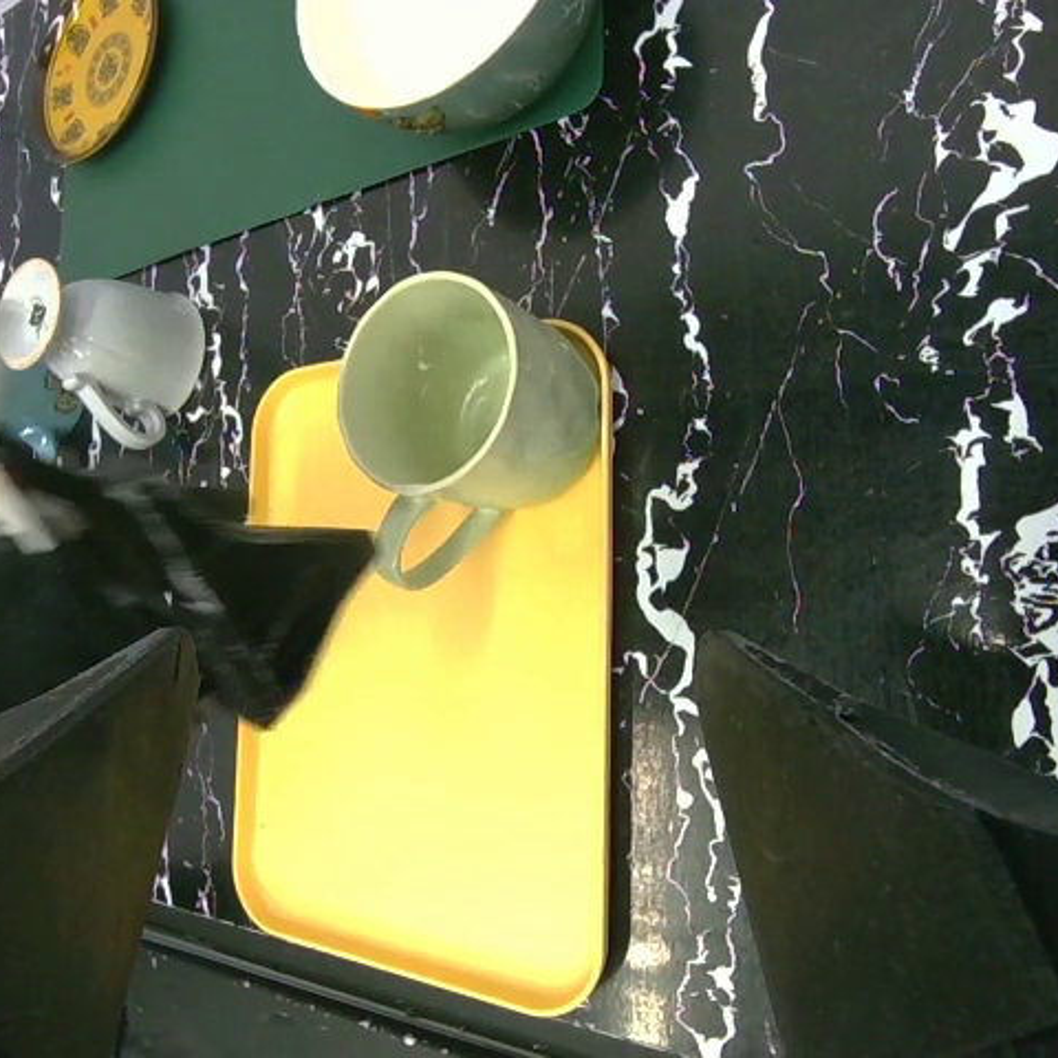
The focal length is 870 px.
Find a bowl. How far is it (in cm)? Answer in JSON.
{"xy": [441, 49], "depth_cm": 42.5}
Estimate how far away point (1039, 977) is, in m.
0.063
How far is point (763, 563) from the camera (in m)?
0.345
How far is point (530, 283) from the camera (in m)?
0.419
